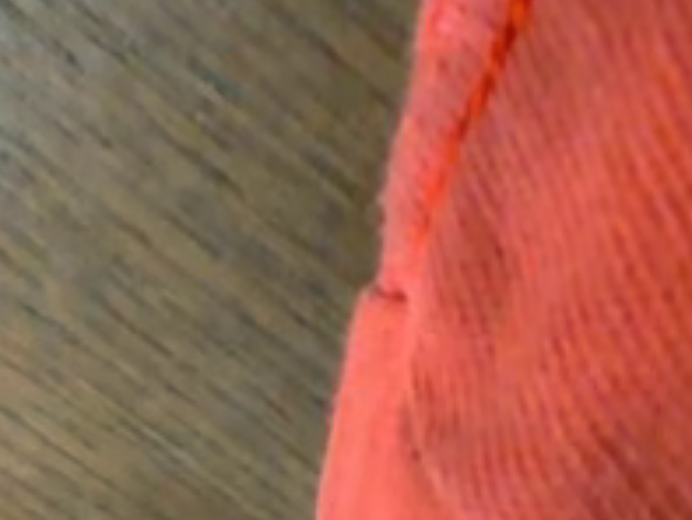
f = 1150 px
1. closer to camera: point (x=72, y=405) or point (x=637, y=307)?
Point (x=637, y=307)
2. which of point (x=184, y=483) and point (x=532, y=117) does the camera see from farther away
Point (x=184, y=483)
3. how far apart point (x=86, y=22) and point (x=637, y=307)
Roughly 3.6 cm
